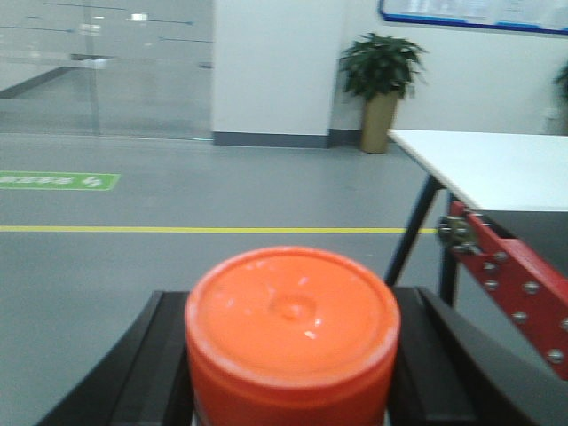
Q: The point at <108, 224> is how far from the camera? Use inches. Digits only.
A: 89
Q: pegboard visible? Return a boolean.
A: False
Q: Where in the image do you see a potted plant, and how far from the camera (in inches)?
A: <380, 76>, 140 inches
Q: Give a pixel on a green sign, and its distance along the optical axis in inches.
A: <58, 180>, 106 inches
